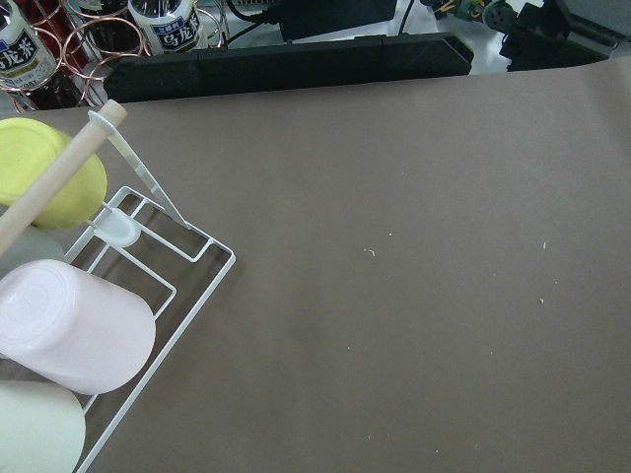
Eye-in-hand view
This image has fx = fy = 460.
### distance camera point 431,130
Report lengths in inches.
It's roughly 19.0 inches from the lens.

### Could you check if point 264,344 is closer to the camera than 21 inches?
yes

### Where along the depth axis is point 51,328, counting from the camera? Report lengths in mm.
Looks like 246 millimeters.

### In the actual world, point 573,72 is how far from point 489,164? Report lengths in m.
It comes to 0.161 meters.

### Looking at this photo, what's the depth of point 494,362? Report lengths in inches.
That's 15.7 inches.

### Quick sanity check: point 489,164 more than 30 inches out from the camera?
no

